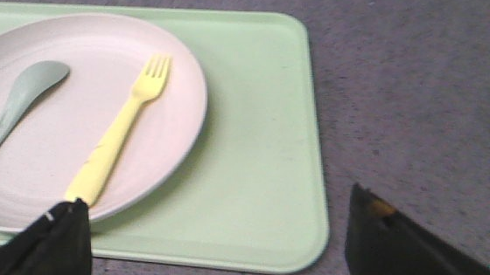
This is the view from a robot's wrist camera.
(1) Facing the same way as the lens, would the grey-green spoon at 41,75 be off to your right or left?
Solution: left
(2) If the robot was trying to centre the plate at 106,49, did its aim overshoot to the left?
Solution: no
